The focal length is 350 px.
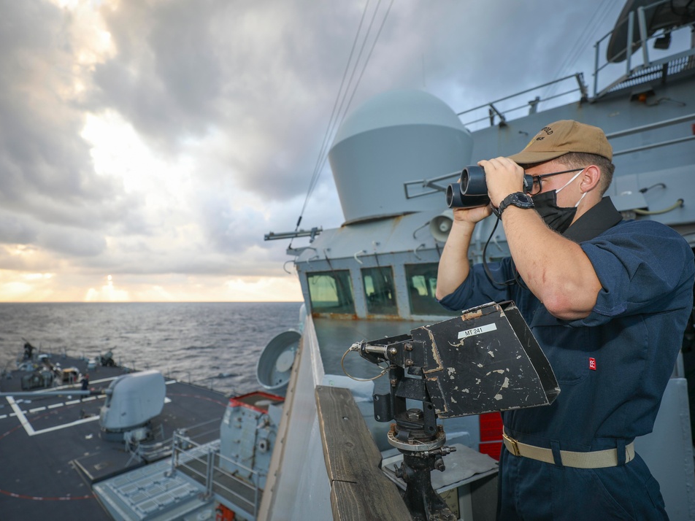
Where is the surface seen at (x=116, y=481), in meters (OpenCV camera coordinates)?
(-7.64, 7.33, 11.68)

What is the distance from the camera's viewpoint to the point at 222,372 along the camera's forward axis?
133 ft

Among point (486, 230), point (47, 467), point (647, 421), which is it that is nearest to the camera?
point (647, 421)

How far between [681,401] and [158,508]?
38.1 ft

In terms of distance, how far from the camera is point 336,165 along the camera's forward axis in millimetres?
7544

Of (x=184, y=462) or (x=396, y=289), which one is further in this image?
(x=184, y=462)

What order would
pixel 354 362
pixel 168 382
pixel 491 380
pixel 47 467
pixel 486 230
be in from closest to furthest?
pixel 491 380 → pixel 354 362 → pixel 486 230 → pixel 47 467 → pixel 168 382

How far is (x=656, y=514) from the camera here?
1268 millimetres

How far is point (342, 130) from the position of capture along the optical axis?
743 centimetres

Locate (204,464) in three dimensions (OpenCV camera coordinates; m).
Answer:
(-4.90, 6.98, 12.05)

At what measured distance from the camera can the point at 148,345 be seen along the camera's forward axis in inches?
2507

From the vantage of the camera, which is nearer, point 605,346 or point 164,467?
point 605,346

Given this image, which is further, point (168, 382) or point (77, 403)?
point (168, 382)

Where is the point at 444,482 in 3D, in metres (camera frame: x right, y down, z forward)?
(0.48, 1.10, 1.73)

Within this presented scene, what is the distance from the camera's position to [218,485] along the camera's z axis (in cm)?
1016

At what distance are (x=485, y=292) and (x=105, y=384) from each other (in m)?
32.4

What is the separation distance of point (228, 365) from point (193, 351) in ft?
48.9

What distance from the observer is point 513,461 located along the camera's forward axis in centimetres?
152

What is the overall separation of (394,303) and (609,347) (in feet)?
17.1

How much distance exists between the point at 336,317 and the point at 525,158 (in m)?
6.24

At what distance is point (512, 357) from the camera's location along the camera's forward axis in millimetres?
1042

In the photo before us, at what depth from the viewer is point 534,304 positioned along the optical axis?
166 cm

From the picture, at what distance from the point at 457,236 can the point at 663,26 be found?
10.9m
